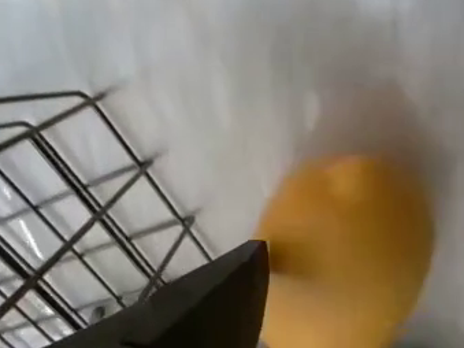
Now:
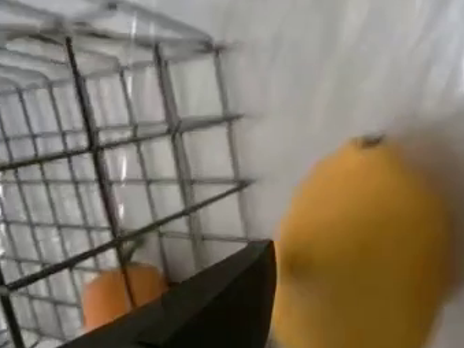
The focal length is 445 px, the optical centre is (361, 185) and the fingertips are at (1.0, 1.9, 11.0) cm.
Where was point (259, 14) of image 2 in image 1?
[116, 49]
